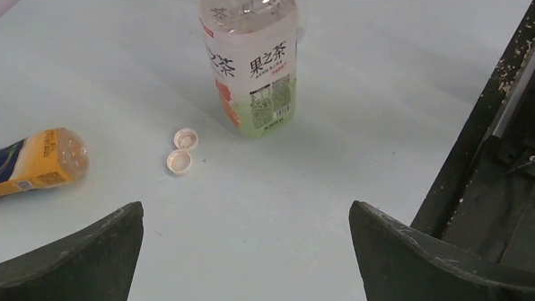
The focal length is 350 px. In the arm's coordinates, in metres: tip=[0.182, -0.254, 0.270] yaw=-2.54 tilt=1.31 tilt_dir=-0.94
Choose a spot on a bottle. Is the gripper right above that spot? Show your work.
Bottle: pixel (48, 159)
Going straight down, the gripper lands at: (270, 282)
Gap right in the image: about -0.248 m
Gap up in the image: about 0.130 m
Image right, in the arm's axes = (cos(yaw), sin(yaw)) = (cos(-2.54), sin(-2.54)) = (-0.824, -0.566)
Image up, in the arm's axes = (-sin(yaw), cos(yaw)) = (0.566, -0.824)
Move = gap right * image right + gap up * image up = -0.248 * (-0.824, -0.566) + 0.130 * (0.566, -0.824) = (0.278, 0.033) m
New position = tip + move = (0.182, -0.254) + (0.278, 0.033) = (0.460, -0.221) m
Distance to move = sqrt(0.278^2 + 0.033^2) = 0.280 m
Lined up (within 0.02 m)? 0.280 >= 0.02, so no
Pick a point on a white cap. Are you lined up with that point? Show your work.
White cap: pixel (179, 162)
Going straight down, the gripper lands at: (270, 282)
Gap right in the image: about -0.113 m
Gap up in the image: about 0.149 m
Image right, in the arm's axes = (cos(yaw), sin(yaw)) = (cos(-2.54), sin(-2.54)) = (-0.824, -0.566)
Image up, in the arm's axes = (-sin(yaw), cos(yaw)) = (0.566, -0.824)
Move = gap right * image right + gap up * image up = -0.113 * (-0.824, -0.566) + 0.149 * (0.566, -0.824) = (0.177, -0.059) m
New position = tip + move = (0.182, -0.254) + (0.177, -0.059) = (0.359, -0.313) m
Distance to move = sqrt(0.177^2 + (-0.059)^2) = 0.187 m
Lined up (within 0.02 m)? 0.187 >= 0.02, so no
